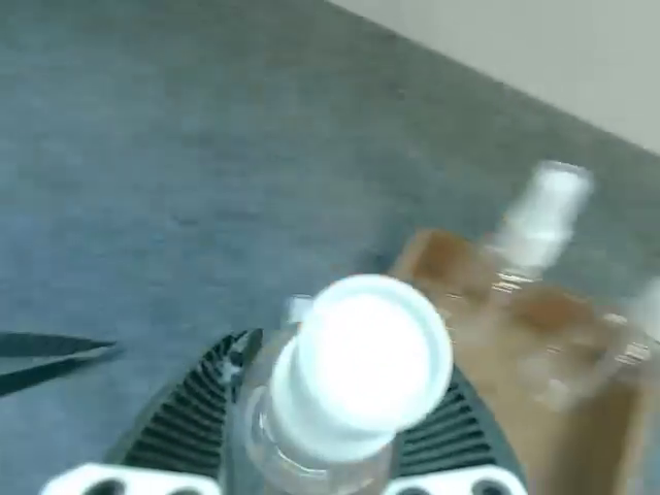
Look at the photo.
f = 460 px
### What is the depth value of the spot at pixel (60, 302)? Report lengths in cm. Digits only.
28.9

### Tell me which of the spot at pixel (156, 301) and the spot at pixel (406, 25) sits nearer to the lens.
spot at pixel (156, 301)

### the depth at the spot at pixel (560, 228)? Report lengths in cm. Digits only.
18.5

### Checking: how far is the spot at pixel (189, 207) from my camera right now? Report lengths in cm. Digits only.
32.9

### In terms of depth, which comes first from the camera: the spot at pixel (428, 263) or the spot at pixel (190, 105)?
spot at pixel (428, 263)

